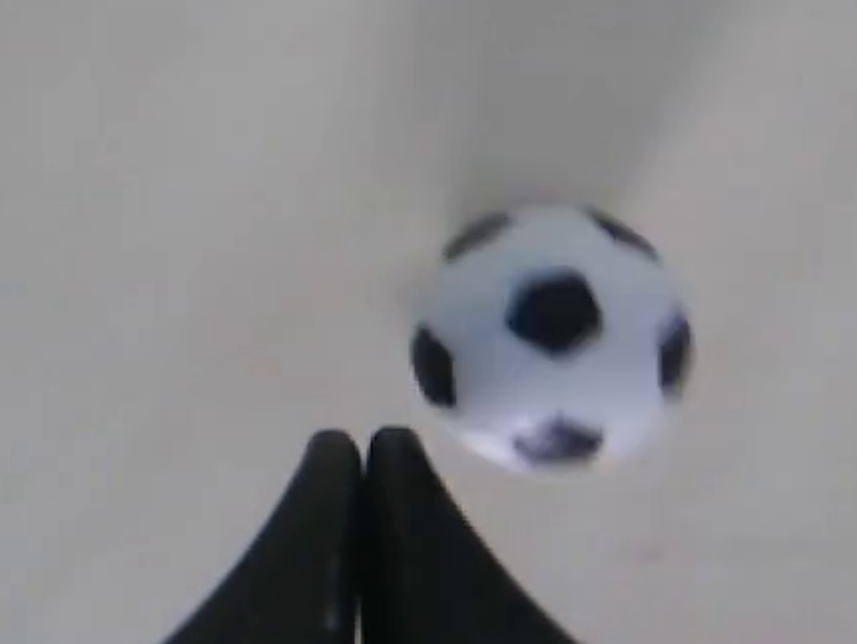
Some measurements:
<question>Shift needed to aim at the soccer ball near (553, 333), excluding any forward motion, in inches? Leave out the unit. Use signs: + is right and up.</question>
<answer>(0.9, 0.6)</answer>
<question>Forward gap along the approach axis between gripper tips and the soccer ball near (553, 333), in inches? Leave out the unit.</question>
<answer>0.5</answer>
